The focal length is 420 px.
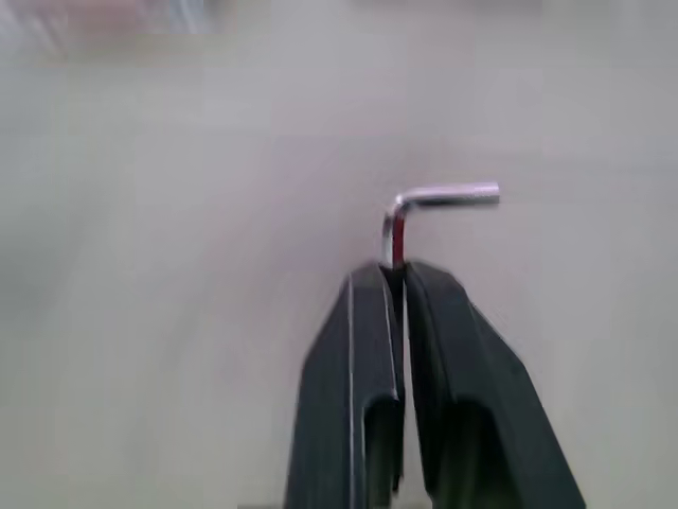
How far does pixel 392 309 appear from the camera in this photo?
0.240ft

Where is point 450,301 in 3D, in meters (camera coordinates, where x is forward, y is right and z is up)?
(0.073, 0.020, -0.008)

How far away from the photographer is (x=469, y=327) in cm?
6.8

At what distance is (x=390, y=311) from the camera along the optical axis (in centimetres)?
7.3

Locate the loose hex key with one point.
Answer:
(445, 195)

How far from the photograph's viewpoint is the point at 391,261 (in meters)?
0.09

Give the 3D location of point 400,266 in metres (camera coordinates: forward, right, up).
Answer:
(0.092, 0.015, -0.003)

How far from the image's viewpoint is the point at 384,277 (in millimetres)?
89

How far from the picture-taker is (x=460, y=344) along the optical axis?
65 mm

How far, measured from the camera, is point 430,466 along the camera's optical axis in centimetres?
6.6

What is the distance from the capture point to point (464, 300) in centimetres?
7.3
